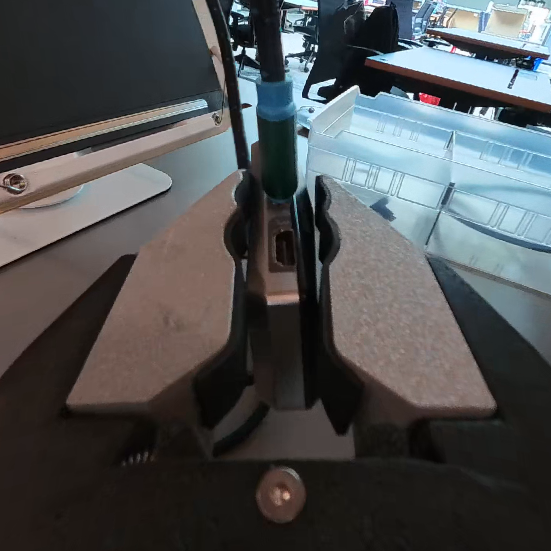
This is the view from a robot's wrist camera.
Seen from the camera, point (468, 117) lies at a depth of 482mm.
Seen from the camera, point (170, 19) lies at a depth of 322mm.
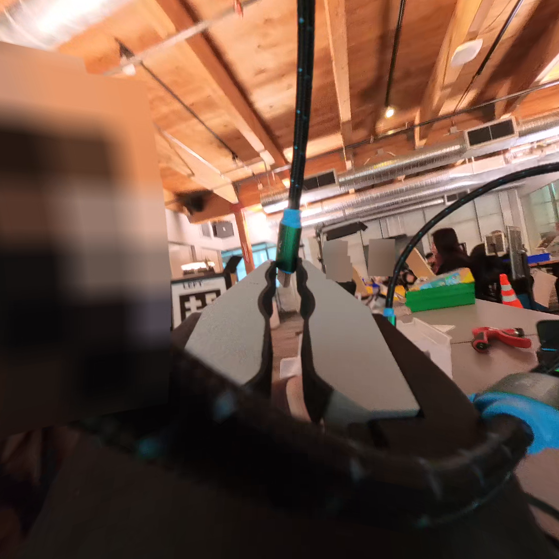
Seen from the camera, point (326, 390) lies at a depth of 68mm.
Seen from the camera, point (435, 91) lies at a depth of 3510mm.
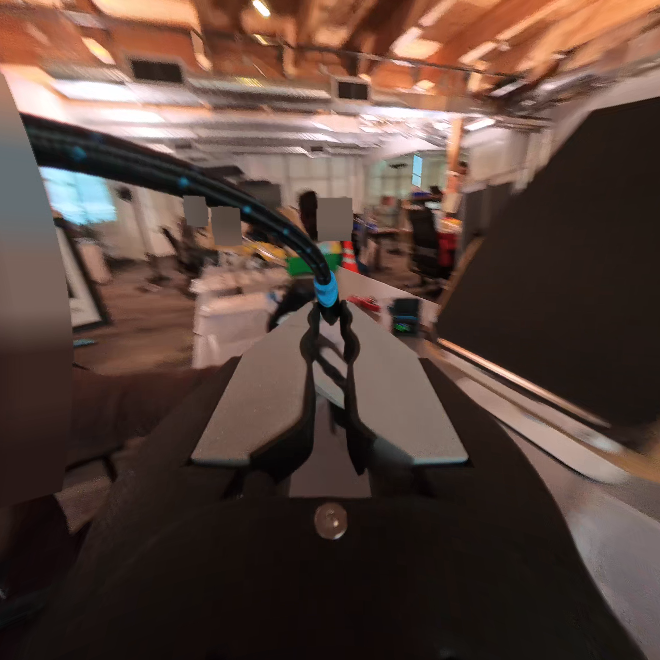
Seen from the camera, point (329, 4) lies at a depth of 2936mm.
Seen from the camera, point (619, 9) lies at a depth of 3461mm.
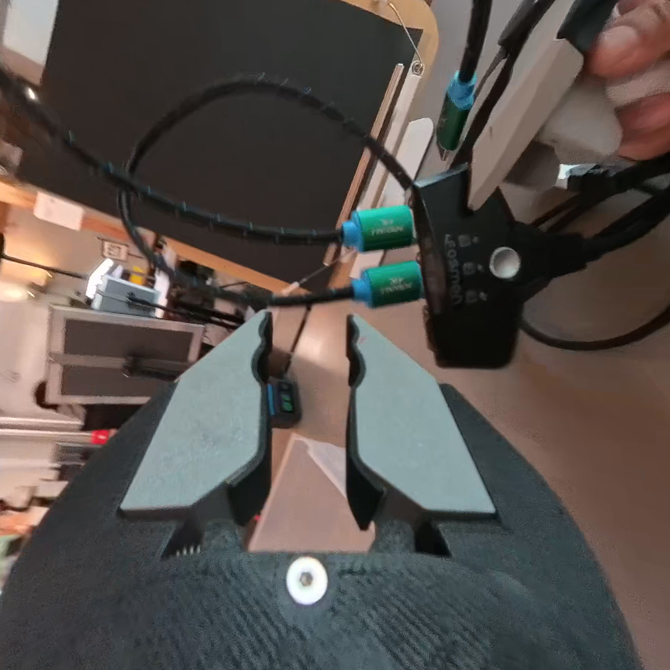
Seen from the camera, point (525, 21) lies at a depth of 184mm.
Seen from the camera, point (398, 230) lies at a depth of 158mm.
